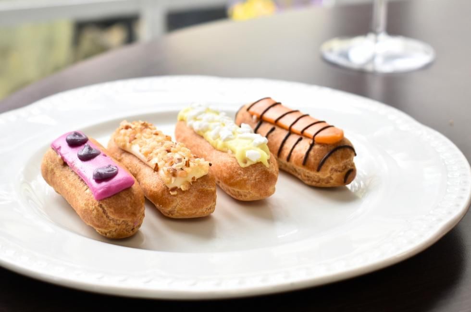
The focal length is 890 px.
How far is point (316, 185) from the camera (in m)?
0.494
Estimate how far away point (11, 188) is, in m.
0.469
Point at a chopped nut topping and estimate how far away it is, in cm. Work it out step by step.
Pixel: (161, 154)
Edges: (120, 126), (197, 178)
Span in the image = √((197 − 120)² + (178 − 126)²) = 93 px
True span ≈ 4.9 cm
Depth = focal length × true span / span in the image = 890 × 4.9 / 93 = 46.9 cm
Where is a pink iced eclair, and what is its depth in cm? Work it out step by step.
Pixel: (94, 185)
Edges: (53, 141), (137, 230)
Span in the image = √((137 − 53)² + (230 − 141)²) = 122 px
True span ≈ 6.0 cm
Depth = focal length × true span / span in the image = 890 × 6.0 / 122 = 43.8 cm
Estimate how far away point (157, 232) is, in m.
0.454
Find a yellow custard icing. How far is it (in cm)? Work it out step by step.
Pixel: (227, 135)
Edges: (181, 110), (268, 158)
Span in the image = √((268 − 181)² + (158 − 110)²) = 99 px
True span ≈ 5.5 cm
Depth = focal length × true span / span in the image = 890 × 5.5 / 99 = 49.4 cm
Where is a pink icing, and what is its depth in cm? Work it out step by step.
Pixel: (90, 167)
Edges: (54, 141), (122, 190)
Span in the image = √((122 − 54)² + (190 − 141)²) = 84 px
True span ≈ 4.2 cm
Depth = focal length × true span / span in the image = 890 × 4.2 / 84 = 44.5 cm
